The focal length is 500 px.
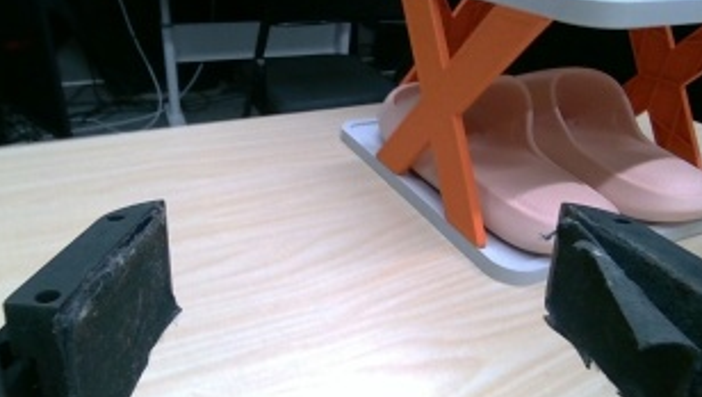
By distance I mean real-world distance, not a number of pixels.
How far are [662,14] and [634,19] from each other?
18 millimetres

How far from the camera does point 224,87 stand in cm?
234.3

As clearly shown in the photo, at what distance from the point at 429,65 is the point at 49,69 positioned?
4.995 ft

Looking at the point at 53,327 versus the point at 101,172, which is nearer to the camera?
the point at 53,327

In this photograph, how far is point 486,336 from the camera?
285mm

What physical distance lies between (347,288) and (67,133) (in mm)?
1570

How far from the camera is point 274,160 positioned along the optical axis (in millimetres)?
450

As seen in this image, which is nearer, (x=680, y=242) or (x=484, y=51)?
(x=484, y=51)

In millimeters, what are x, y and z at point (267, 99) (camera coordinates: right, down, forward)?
(-206, -243, 1206)

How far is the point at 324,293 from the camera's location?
303 mm

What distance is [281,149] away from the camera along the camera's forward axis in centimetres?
47.2

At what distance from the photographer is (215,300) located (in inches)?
11.37

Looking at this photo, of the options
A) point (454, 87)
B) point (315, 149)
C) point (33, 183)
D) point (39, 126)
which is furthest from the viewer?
point (39, 126)

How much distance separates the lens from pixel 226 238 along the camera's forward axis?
34.3cm

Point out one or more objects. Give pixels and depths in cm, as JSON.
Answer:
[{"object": "slippers", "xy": [566, 147], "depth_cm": 41.0}]

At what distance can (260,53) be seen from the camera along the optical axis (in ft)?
3.76

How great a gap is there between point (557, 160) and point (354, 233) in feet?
0.59

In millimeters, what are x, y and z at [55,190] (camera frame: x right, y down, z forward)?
(-234, -6, 376)
